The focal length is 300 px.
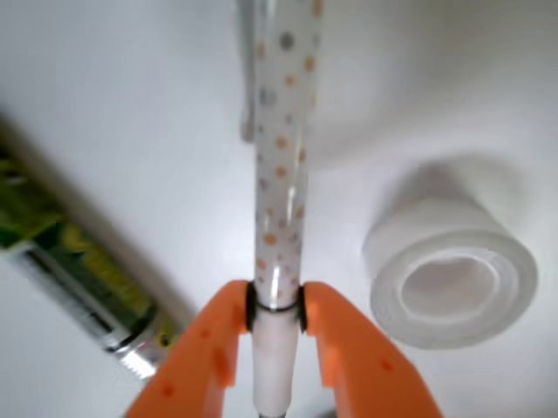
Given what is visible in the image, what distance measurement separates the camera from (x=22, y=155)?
3.82 inches

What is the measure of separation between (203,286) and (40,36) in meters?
0.092

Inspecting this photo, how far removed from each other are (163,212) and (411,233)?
0.080 meters

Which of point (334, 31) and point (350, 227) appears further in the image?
point (350, 227)

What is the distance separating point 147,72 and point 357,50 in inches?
2.18

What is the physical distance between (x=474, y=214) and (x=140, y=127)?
0.331 ft

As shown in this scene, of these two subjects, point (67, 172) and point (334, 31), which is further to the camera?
point (67, 172)

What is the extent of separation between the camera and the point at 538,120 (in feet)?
0.262

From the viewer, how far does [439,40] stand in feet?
0.236

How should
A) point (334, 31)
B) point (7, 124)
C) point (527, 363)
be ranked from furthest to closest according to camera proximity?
1. point (527, 363)
2. point (7, 124)
3. point (334, 31)

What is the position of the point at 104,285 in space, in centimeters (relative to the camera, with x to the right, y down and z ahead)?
(-6.0, 2.3, 9.7)

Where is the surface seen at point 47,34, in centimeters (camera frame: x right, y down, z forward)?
(-6.5, -4.9, 7.9)

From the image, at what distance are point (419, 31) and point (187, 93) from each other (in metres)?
0.061

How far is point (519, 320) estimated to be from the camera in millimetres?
115

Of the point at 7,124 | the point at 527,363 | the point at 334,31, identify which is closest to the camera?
the point at 334,31

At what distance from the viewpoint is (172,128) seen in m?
0.088

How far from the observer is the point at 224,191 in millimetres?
95

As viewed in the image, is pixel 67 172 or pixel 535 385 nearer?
pixel 67 172

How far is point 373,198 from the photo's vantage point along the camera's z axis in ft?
0.310

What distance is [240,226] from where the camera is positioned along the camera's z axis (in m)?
0.100

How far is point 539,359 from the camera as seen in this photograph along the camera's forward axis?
0.409 feet

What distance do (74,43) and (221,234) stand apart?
67 mm

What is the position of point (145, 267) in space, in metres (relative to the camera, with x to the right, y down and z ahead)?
(-0.055, 0.021, 0.115)
